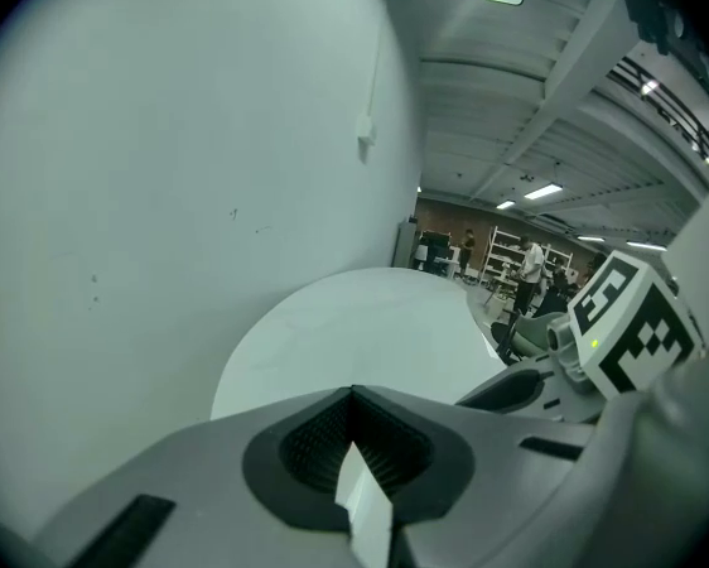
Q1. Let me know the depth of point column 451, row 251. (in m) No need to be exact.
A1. Looks like 4.08 m.

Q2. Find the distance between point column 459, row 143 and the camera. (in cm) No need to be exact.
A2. It's roughly 242 cm from the lens.

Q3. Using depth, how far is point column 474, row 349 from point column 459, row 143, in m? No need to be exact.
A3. That's roughly 3.40 m.

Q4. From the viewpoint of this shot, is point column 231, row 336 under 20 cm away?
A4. No

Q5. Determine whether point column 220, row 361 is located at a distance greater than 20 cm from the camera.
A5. Yes

